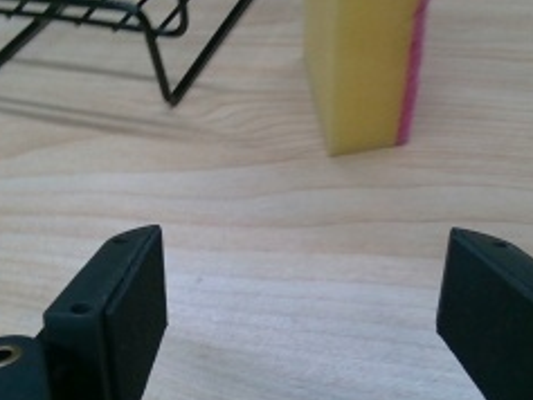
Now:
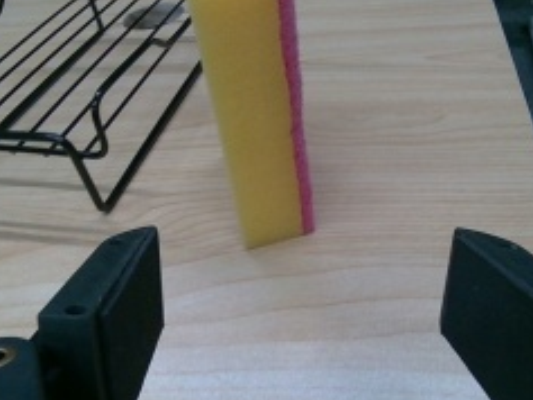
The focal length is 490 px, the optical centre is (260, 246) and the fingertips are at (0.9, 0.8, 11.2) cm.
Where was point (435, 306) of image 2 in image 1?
out of view
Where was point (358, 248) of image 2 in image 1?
[457, 165]
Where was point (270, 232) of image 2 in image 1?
[361, 139]
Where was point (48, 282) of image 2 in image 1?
[108, 171]
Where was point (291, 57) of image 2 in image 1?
out of view
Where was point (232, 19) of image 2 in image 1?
out of view
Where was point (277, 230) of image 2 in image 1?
[366, 140]
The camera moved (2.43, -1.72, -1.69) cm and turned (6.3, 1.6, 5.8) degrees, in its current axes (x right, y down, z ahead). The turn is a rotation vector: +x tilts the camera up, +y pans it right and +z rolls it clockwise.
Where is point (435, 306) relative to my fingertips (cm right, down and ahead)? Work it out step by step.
In image 1: out of view, so can't triangulate
Depth ≈ 17.2 cm
Right of the camera = (x - centre x) × depth / focal length = (435 - 260) × 17.2 / 490 = 6.1 cm
Down from the camera = (y - centre y) × depth / focal length = (306 - 246) × 17.2 / 490 = 2.1 cm
From the fingertips = (right, down, depth) - fingertips = (6.1, 2.1, 17.2) - (0.9, 0.8, 11.2) = (5.2, 1.3, 6.0) cm
Would closing now pinch that exact spot? no
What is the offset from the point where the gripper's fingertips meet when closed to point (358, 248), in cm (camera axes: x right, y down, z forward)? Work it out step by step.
In image 1: (457, 165)
Lens distortion: small
Corrected for the turn = (457, 165) rotated by (-6.3, -1.6, -5.8) degrees = (432, 202)
Disparity in x = 432 - 358 = 74 px
Pixels from centre = 432 - 260 = 172 px
Depth = (focal length × move right - pixels from centre × move ahead) / disparity = (490 × 2.43 - 172 × (-1.69)) / 74 = (1190.7 - (-290.68)) / 74 = 1481.38 / 74 = 20.0 cm
Right of the camera = (x - centre x) × depth / focal length = (358 - 260) × 20.0 / 490 = 4.0 cm
Down from the camera = (y - centre y) × depth / focal length = (248 - 246) × 20.0 / 490 = 0.1 cm
From the fingertips = (right, down, depth) - fingertips = (4.0, 0.1, 20.0) - (0.9, 0.8, 11.2) = (3.1, -0.7, 8.8) cm
Would closing now pinch that exact spot? no
